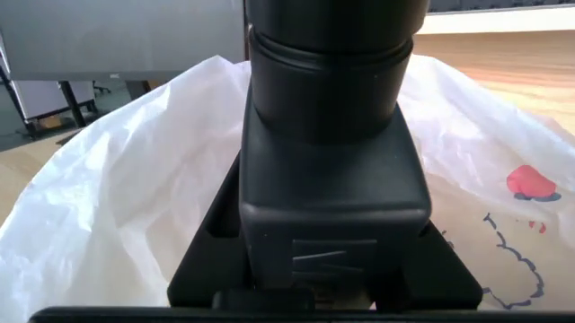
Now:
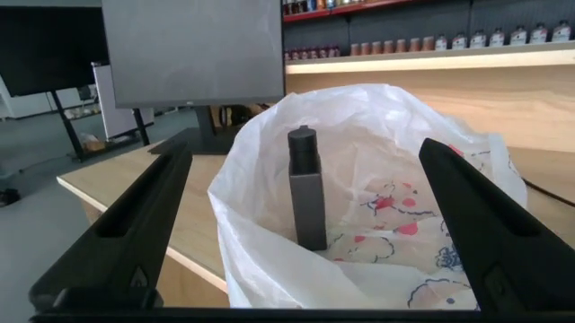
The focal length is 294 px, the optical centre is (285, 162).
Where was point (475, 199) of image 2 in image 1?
on the gripper
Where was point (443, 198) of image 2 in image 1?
on the gripper
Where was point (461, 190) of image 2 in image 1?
on the gripper
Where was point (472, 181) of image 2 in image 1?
on the gripper
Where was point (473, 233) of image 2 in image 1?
on the gripper
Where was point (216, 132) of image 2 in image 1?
hidden
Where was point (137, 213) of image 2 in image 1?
on the gripper
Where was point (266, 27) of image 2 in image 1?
out of view
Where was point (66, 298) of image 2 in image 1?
on the gripper
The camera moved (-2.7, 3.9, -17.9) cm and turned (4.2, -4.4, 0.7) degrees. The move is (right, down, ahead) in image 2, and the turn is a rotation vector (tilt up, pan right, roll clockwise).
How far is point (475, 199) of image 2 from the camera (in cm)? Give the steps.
Same point in image 1: it moves with the camera, so can't triangulate
Depth by eye ≈ 8.7 cm
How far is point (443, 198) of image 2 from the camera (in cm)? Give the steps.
Same point in image 1: it moves with the camera, so can't triangulate
Depth by eye ≈ 10.5 cm
